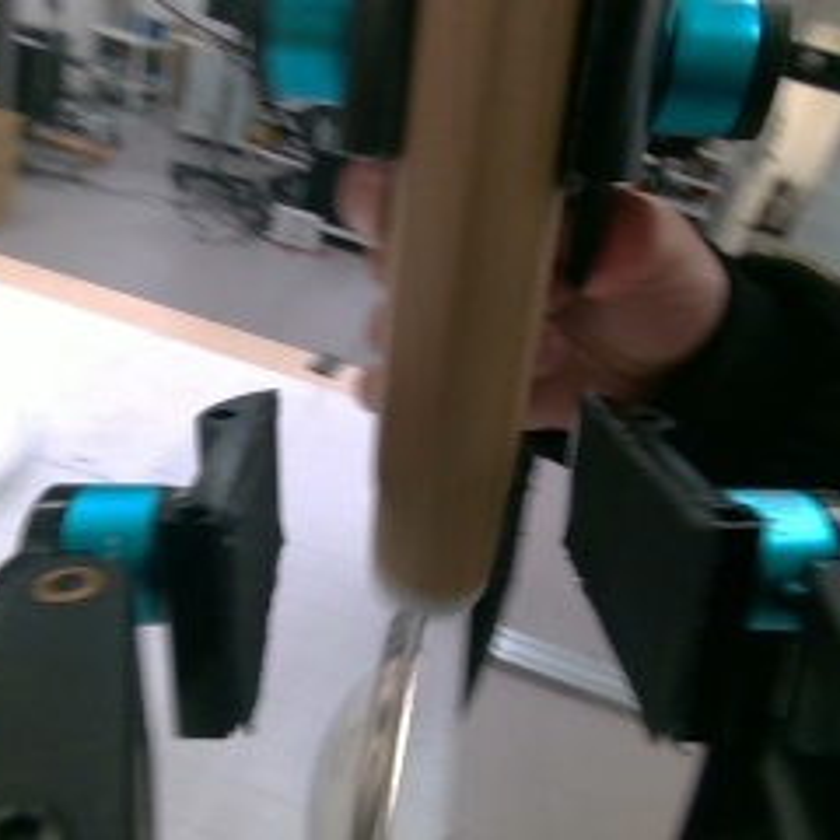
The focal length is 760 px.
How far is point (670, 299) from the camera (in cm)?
19.9
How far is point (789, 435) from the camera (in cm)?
21.7
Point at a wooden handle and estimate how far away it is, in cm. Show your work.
Pixel: (474, 204)
Opposite edges: (392, 294), (539, 308)
Apparent span = sqrt((539 - 392)^2 + (308 - 294)^2) = 148 px
Physical span ≈ 1.7 cm
Depth = focal length * physical span / apparent span = 760 * 1.7 / 148 = 8.7 cm
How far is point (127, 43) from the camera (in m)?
4.131
